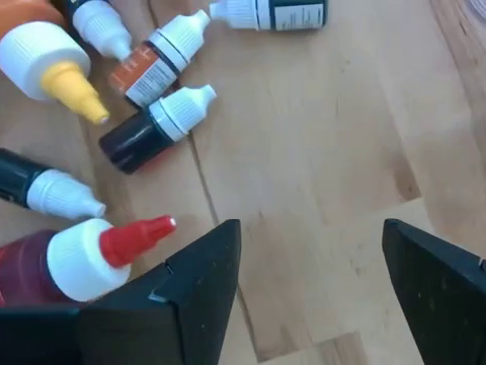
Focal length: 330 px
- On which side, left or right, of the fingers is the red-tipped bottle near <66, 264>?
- left
